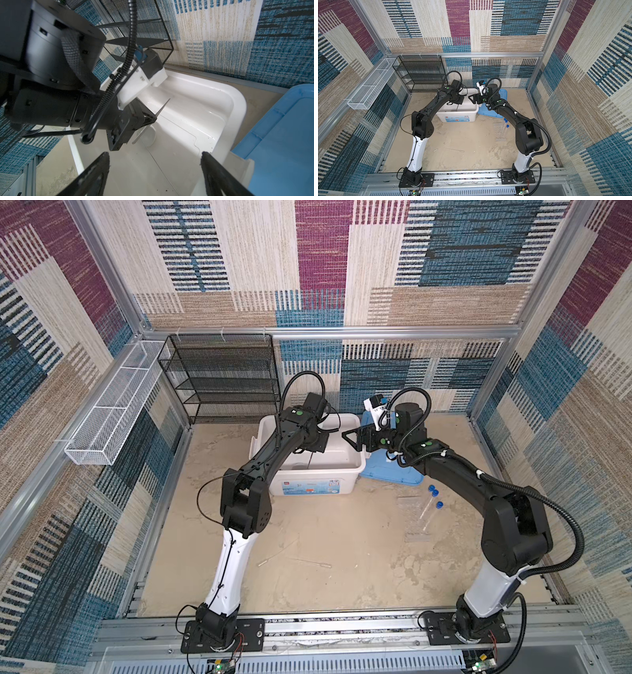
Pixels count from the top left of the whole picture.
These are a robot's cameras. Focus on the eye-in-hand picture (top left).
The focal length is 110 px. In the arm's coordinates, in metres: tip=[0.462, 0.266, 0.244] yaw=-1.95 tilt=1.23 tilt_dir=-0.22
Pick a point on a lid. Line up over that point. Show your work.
Lid: at (280, 135)
Going straight down, the gripper lands at: (193, 185)
Gap right in the picture ≈ 0.194 m
Gap up in the picture ≈ 0.070 m
Picture right, in the arm's axes = (cos(yaw), sin(yaw)) = (cos(-1.95), sin(-1.95)) = (-0.370, -0.929)
Picture up, in the arm's axes = (-sin(yaw), cos(yaw)) = (0.929, -0.370)
Move = gap right × picture right + gap up × picture up = 0.194 × (-0.370, -0.929) + 0.070 × (0.929, -0.370) = (-0.007, -0.206) m
Goal = tip + move = (0.462, 0.266) + (-0.007, -0.206) = (0.455, 0.060) m
Length of the move = √((-0.007)² + (-0.206)²) = 0.206 m
Lined up before the move (within 0.02 m)? 0.206 ≥ 0.02, so no
